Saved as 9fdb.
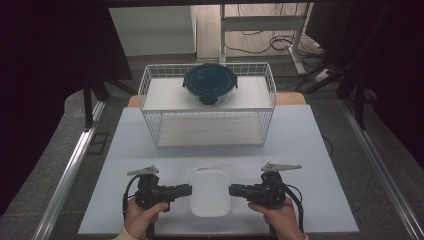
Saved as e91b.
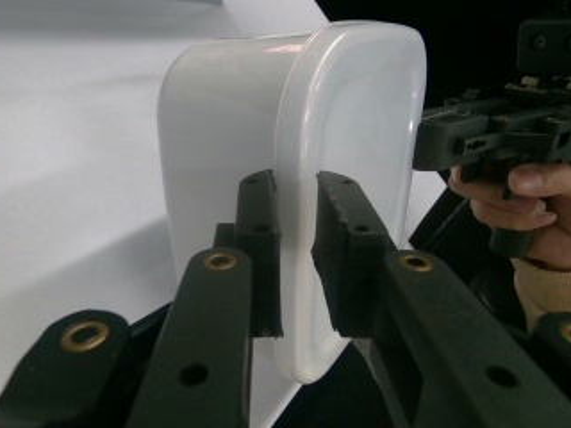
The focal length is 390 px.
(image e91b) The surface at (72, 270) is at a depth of 0.172 m.
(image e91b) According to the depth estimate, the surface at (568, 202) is 0.245 m from the camera.
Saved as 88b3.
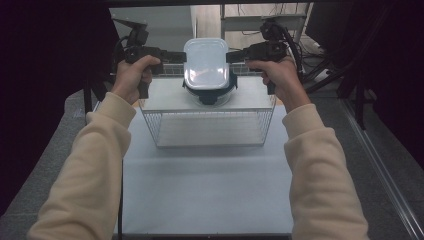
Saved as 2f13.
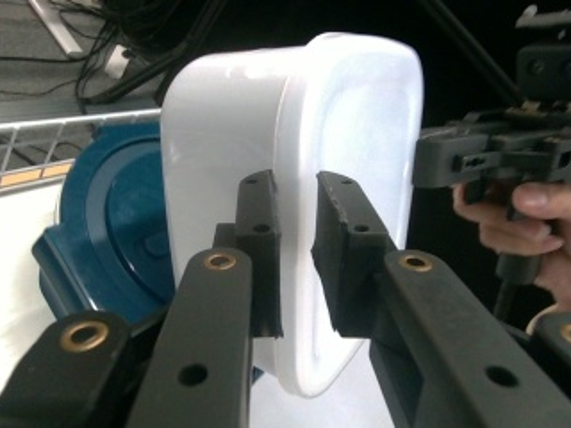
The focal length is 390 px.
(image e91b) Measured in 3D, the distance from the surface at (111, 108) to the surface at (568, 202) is 0.287 m.
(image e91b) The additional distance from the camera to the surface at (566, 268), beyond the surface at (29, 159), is 0.103 m.
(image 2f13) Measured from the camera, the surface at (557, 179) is 0.202 m away.
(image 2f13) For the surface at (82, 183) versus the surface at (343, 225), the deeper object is the surface at (82, 183).
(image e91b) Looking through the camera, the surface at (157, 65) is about 0.275 m away.
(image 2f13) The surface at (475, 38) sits 1.123 m from the camera.
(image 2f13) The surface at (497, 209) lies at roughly 0.244 m from the camera.
